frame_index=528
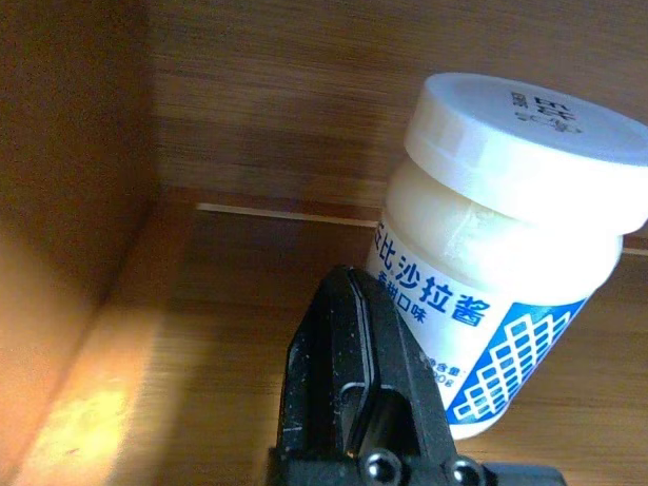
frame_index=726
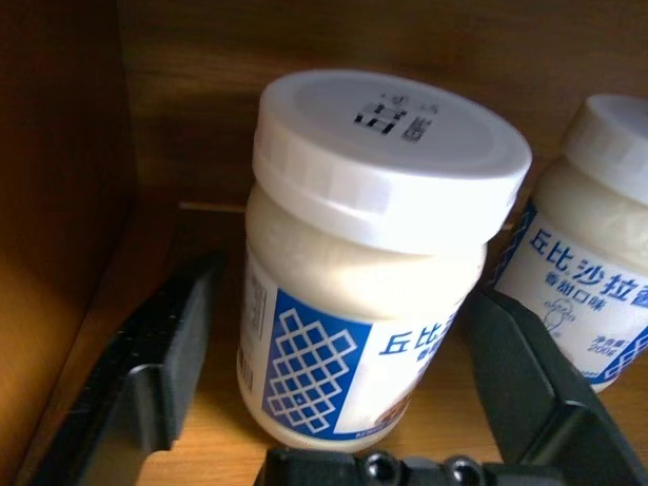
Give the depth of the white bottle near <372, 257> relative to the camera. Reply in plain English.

By my estimate, the white bottle near <372, 257> is 7.7 centimeters from the camera.

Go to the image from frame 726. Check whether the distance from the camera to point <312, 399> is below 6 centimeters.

No

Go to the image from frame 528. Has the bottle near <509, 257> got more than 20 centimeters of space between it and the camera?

No

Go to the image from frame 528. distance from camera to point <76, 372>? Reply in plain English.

The range from the camera to point <76, 372> is 14.5 centimeters.

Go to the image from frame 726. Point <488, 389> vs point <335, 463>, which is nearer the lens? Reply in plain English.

From the camera's viewpoint, the closer of point <488, 389> and point <335, 463> is point <335, 463>.

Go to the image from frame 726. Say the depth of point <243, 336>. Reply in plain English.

From where the picture was taken, point <243, 336> is about 11.0 centimeters away.

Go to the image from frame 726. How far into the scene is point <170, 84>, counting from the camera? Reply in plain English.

The distance from the camera to point <170, 84> comes out to 17.1 centimeters.

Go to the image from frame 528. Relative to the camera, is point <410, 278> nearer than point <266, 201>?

Yes

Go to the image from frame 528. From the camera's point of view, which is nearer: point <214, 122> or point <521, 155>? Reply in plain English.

Of point <214, 122> and point <521, 155>, nearest the camera position is point <521, 155>.

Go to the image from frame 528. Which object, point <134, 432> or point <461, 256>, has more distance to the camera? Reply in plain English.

Of point <134, 432> and point <461, 256>, the more remote from the camera is point <134, 432>.

